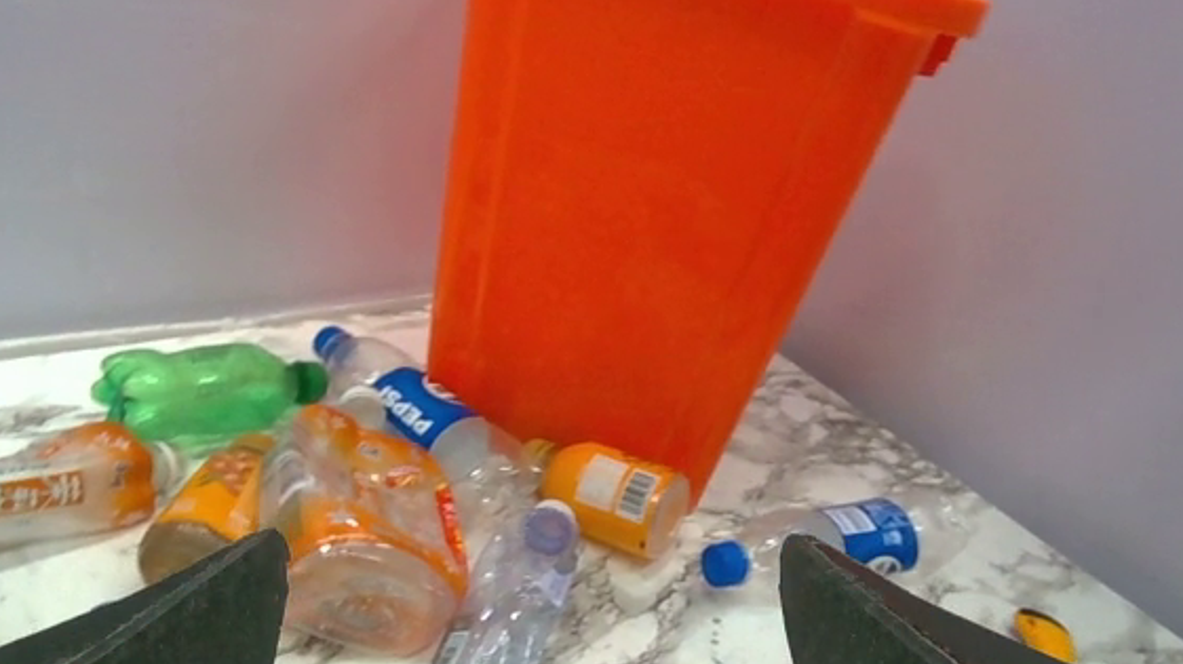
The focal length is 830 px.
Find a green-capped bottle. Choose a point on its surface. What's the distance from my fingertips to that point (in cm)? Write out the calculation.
Where the fingertips would meet: at (532, 553), depth ≈ 14.9 cm
Green-capped bottle: at (195, 397), depth ≈ 54.1 cm
Forward = object depth − fingertip depth = 54.1 − 14.9 = 39.2 cm
Right of the fingertips ≈ -24.0 cm
Down from the fingertips ≈ -5.3 cm
Total distance = √(forward² + right² + down²) = √(39.2² + (-24.0)² + (-5.3)²) = 46.3 cm
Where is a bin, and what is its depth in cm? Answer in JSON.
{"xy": [682, 95], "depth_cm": 46.0}
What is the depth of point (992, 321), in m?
0.77
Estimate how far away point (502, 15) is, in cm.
47.2
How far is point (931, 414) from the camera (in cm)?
83.2
